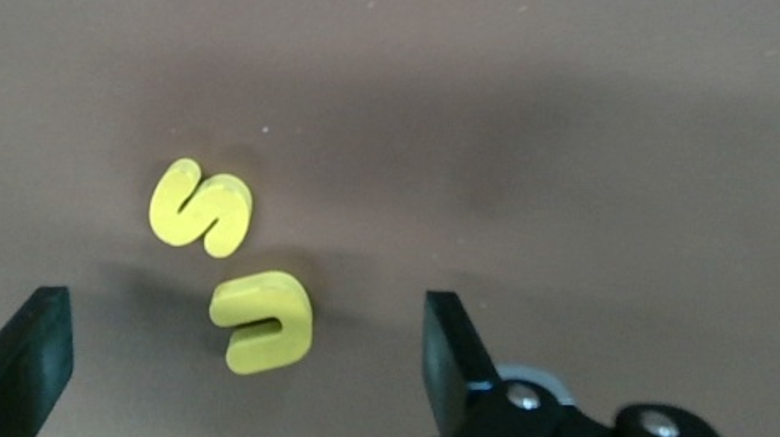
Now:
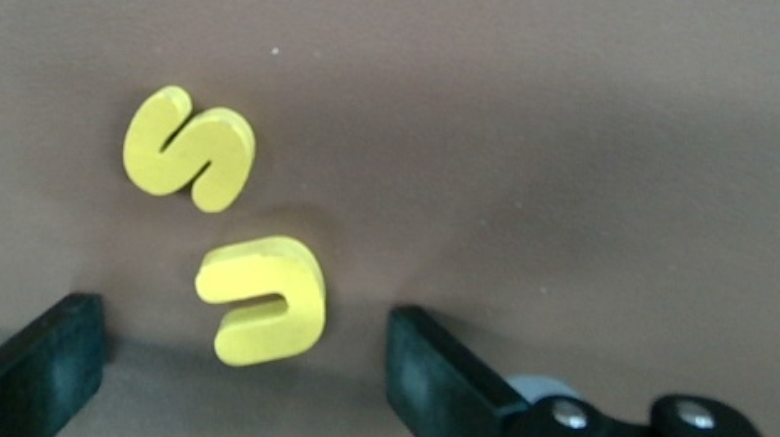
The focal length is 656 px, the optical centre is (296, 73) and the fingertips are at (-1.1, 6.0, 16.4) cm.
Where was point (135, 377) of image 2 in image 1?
[162, 384]
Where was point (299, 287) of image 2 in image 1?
[290, 313]
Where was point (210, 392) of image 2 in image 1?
[223, 394]
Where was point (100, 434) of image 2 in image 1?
[135, 431]
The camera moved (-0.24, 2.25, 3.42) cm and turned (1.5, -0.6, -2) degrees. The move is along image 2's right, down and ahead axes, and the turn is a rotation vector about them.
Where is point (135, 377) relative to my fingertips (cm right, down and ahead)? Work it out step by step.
Same point in image 1: (162, 384)
Lens distortion: small, but the parallax is too slight for a reliable depth
Depth ~ 14.4 cm
Right of the camera = (x - centre x) * depth / focal length = (135 - 296) * 14.4 / 656 = -3.5 cm
Down from the camera = (y - centre y) * depth / focal length = (377 - 73) * 14.4 / 656 = 6.7 cm
Offset = (right, down, depth) - fingertips = (-3.5, 6.7, 14.4) - (-1.1, 6.0, 16.4) = (-2.4, 0.7, -2.0) cm
Between the fingers? maybe
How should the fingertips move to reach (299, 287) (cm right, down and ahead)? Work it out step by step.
Same point in image 1: (290, 313)
Lens distortion: small
Without the rotation = (290, 313) rotated by (-1.5, 0.6, 2) degrees = (288, 332)
Disparity in y = 332 - 287 = 45 px
Pixels from centre = 332 - 73 = 259 px
Depth = (focal length * move down - pixels from centre * move ahead) / disparity = (656 * 2.25 - 259 * 3.42) / 45 = (1476 - 885.78) / 45 = 590.22 / 45 = 13.1 cm
Right of the camera = (x - centre x) * depth / focal length = (299 - 296) * 13.1 / 656 = 0.1 cm
Down from the camera = (y - centre y) * depth / focal length = (287 - 73) * 13.1 / 656 = 4.3 cm
Offset = (right, down, depth) - fingertips = (0.1, 4.3, 13.1) - (-1.1, 6.0, 16.4) = (1.2, -1.7, -3.3) cm
Between the fingers? no
